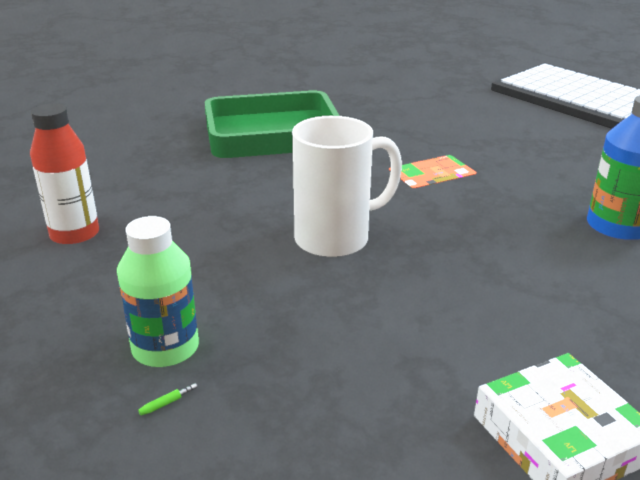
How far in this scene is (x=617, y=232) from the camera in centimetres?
67.8

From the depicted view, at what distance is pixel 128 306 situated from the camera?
50.2cm

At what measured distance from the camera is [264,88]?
103.6 cm

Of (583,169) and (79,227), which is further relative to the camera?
(583,169)

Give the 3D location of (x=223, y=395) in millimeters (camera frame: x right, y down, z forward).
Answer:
(-69, 110, 499)

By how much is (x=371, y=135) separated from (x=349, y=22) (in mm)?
802

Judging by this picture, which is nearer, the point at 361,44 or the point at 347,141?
the point at 347,141

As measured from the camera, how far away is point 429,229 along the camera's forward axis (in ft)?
2.278

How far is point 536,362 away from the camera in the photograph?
529mm

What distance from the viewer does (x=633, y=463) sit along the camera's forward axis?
43.6 cm

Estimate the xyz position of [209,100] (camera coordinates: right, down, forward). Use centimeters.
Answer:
(-14.4, -18.2, 91.6)

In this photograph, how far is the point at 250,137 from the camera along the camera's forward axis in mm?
824

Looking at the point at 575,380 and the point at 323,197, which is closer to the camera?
the point at 575,380

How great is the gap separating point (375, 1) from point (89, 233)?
1.017 m

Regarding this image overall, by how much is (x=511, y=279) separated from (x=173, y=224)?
1.080 feet

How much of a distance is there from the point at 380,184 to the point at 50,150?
0.342 metres

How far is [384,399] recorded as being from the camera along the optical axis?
1.627ft
